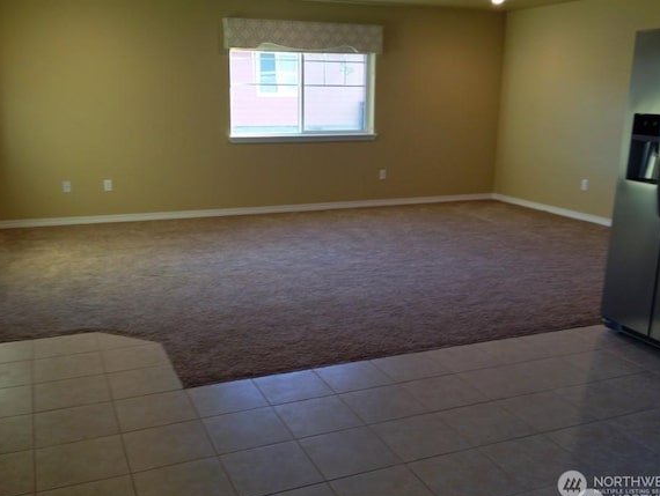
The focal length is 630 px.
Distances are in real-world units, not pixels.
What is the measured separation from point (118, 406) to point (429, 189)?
18.6ft

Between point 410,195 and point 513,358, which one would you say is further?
point 410,195

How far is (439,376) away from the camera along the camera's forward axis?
3.04m

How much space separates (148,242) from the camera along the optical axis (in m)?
5.63

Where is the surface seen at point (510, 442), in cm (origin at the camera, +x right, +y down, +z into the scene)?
(71, 76, 248)

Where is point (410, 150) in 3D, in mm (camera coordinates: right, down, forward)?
(968, -1171, 7538)

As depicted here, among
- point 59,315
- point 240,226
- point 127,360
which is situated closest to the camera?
point 127,360

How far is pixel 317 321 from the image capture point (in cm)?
372

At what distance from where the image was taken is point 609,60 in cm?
640

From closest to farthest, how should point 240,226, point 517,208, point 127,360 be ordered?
point 127,360 → point 240,226 → point 517,208

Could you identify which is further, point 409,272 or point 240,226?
point 240,226

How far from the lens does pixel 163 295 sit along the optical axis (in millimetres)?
4156

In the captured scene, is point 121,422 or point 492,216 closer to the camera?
point 121,422

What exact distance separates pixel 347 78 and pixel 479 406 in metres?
5.17

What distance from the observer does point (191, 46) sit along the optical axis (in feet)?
20.8

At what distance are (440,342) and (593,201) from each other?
4.14 m

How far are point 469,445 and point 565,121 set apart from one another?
18.0 ft

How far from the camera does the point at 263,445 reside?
95.5 inches

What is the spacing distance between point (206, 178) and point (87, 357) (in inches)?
148

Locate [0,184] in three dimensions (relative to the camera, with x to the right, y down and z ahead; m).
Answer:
(-3.13, -0.61, 5.96)

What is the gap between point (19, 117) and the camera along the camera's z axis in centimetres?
590

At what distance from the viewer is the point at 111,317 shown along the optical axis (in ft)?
12.3

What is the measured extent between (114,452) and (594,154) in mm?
5940
